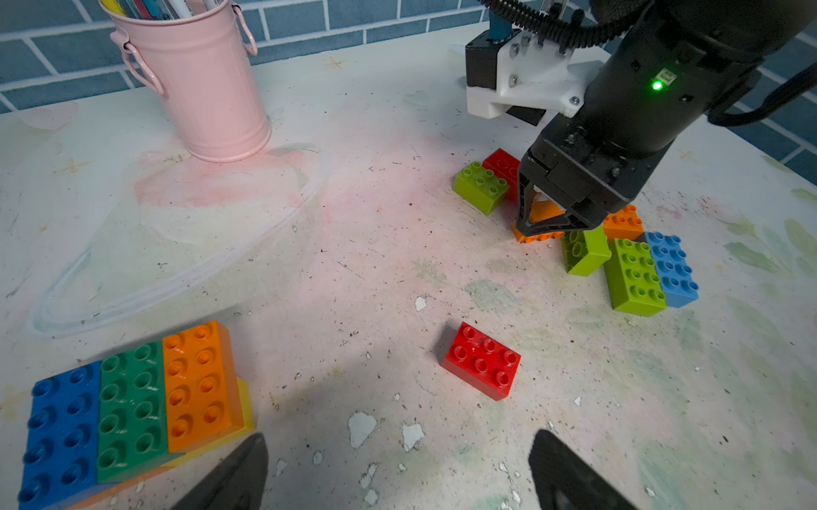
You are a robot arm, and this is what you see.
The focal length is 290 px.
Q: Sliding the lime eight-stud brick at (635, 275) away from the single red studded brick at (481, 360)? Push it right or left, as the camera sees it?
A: right
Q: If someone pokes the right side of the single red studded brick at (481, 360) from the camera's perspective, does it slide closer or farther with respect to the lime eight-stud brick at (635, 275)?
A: farther
